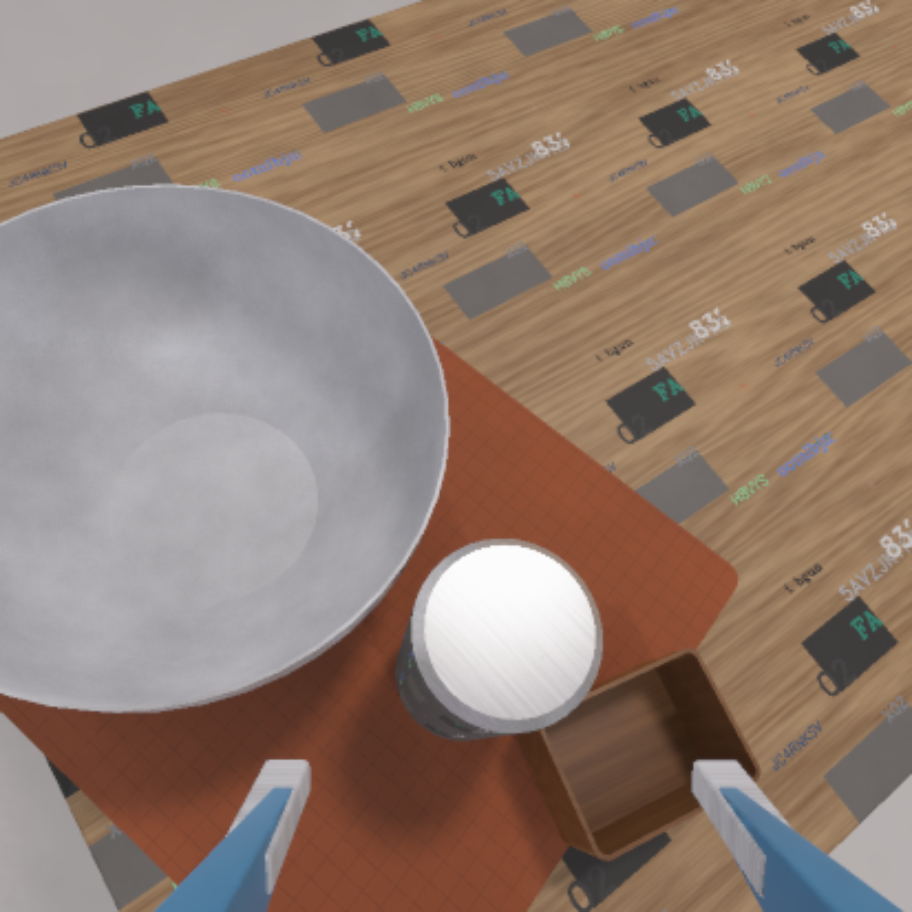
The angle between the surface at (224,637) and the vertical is 47°.
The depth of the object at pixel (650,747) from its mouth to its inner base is 4 cm.
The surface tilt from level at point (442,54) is 0°.
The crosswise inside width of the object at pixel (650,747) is 6 cm.
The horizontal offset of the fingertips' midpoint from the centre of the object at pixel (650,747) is 10 cm.
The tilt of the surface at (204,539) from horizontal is 0°.
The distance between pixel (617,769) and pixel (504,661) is 15 cm.
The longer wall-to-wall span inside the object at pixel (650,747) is 8 cm.
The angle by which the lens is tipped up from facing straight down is 27°.
